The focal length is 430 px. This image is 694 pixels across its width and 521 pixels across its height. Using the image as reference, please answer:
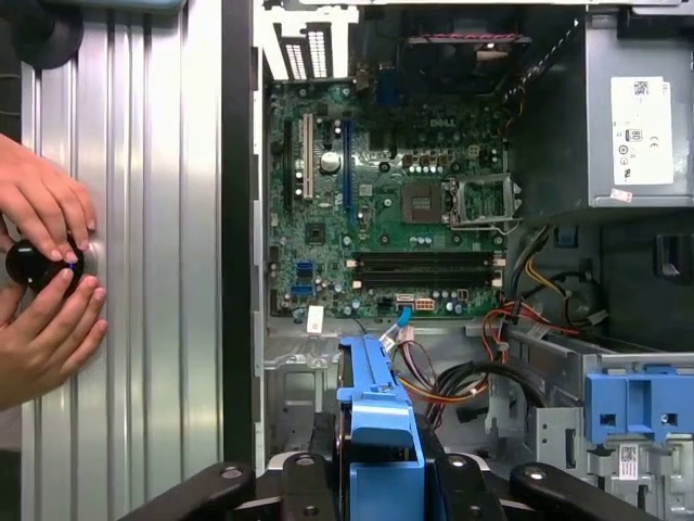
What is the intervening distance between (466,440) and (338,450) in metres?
0.383

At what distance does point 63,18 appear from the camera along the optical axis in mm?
454

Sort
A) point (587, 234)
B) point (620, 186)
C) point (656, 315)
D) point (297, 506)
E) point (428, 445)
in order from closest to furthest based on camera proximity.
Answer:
point (297, 506) → point (428, 445) → point (620, 186) → point (656, 315) → point (587, 234)

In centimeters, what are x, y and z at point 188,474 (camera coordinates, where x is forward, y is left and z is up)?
(46.1, 17.2, -22.6)

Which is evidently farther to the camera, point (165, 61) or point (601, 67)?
point (165, 61)

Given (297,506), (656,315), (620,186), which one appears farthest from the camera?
(656,315)

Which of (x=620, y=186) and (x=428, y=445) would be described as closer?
(x=428, y=445)

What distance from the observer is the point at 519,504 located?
0.332ft

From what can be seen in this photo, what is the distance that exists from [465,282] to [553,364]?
0.123 metres

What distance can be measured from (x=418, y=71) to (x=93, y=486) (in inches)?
20.90

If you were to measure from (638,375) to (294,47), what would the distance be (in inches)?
14.67

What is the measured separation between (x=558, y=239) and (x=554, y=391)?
0.601ft

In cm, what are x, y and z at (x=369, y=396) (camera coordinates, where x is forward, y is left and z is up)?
(14.1, -0.7, -4.3)

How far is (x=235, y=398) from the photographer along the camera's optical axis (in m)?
0.288

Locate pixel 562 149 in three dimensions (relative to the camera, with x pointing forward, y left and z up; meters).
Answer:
(0.343, -0.173, 0.094)

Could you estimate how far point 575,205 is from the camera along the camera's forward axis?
32.3cm

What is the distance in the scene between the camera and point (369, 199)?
447 millimetres

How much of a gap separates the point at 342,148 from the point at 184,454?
0.369m

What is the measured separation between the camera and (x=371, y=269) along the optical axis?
44.1 centimetres

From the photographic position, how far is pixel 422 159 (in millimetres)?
441

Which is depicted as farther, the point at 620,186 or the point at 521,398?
the point at 521,398

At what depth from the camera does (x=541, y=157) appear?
14.86 inches

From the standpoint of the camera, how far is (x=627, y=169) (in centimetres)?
30.5
